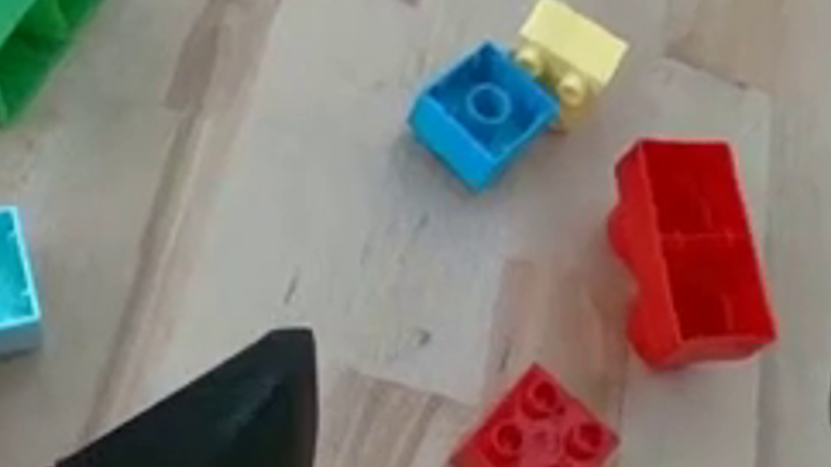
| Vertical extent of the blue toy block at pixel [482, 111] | 2.4 centimetres |
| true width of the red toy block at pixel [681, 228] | 3.8 centimetres |
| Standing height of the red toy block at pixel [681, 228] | 3.9 centimetres |
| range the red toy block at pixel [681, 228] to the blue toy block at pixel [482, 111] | 7.1 centimetres |
